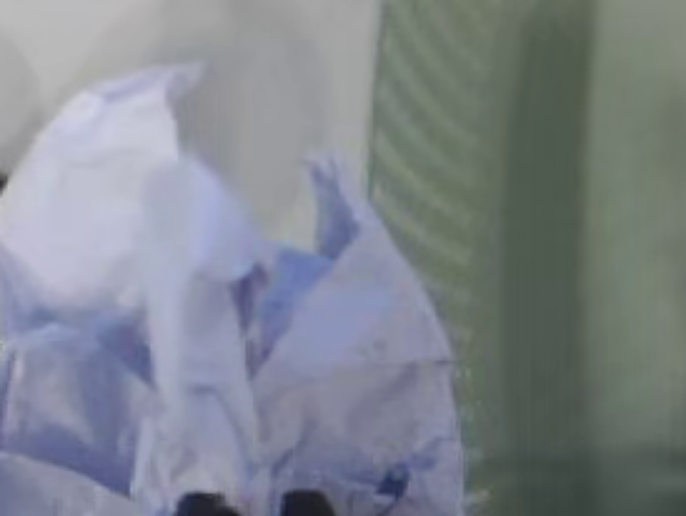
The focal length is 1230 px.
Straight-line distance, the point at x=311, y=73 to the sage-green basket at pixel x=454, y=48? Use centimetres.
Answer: roughly 6 cm
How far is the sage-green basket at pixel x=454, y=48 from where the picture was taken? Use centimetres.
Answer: roughly 33 cm
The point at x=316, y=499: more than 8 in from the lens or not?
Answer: no
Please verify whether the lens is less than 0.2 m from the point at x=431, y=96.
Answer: no
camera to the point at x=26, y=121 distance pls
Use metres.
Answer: roughly 0.40 m
